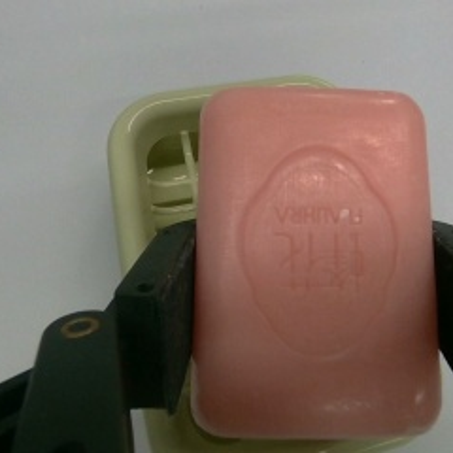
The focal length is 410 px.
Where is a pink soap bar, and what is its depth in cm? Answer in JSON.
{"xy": [318, 340], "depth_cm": 8.1}
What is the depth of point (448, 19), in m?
0.201
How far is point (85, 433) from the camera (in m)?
0.047
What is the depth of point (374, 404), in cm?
8.0
